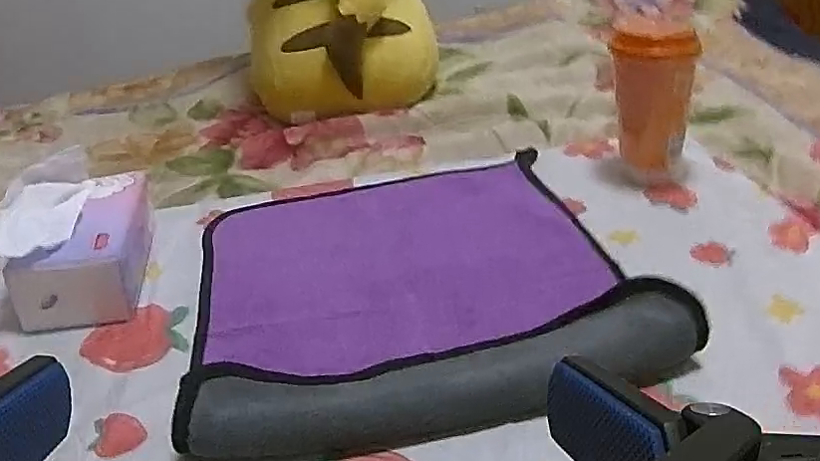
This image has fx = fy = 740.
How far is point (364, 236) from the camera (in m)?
0.588
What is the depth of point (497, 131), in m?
0.791
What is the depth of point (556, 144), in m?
0.759
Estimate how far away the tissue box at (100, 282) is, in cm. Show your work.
Real size: about 7.3 cm
Opposite edges: (72, 233), (121, 320)
Apparent size = sqrt((121 - 72)^2 + (320 - 233)^2) = 100 px
Distance from the camera = focal length * real size / apparent size = 740 * 7.3 / 100 = 54.0 cm
